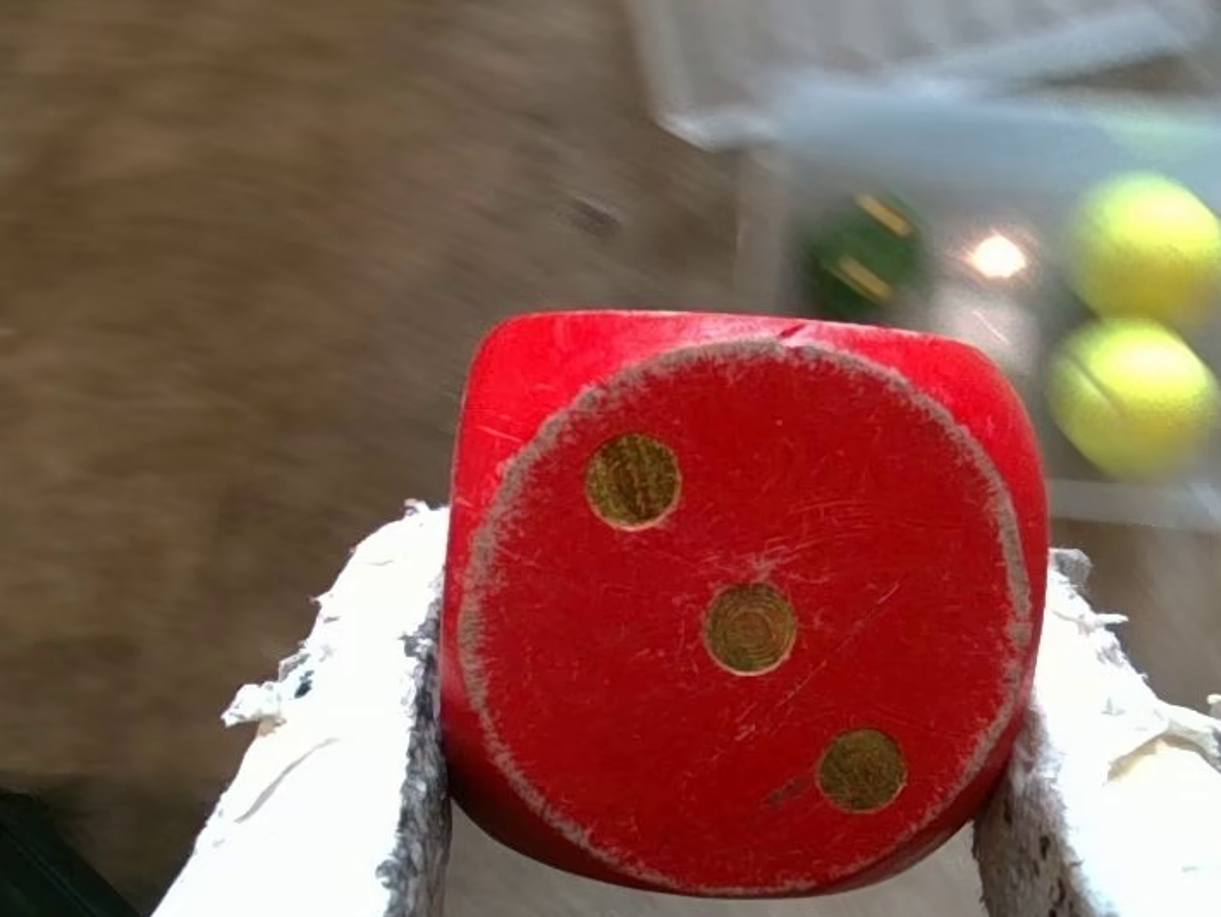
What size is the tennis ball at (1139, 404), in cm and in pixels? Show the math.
Real size ≈ 8.4 cm
Edges: (1070, 335), (1192, 457)
Size in pixels = √((1192 − 1070)² + (457 − 335)²) = 173 px
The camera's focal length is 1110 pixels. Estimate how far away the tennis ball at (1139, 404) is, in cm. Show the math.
Depth = focal length × real size ÷ size in pixels = 1110 × 8.4 ÷ 173 = 53.9 cm
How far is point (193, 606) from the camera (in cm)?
56.5
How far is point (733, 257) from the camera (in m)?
0.56
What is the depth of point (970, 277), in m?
0.56
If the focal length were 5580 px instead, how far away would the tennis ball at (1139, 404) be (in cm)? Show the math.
Depth = focal length × real size ÷ size in pixels = 5580 × 8.4 ÷ 173 = 270.9 cm
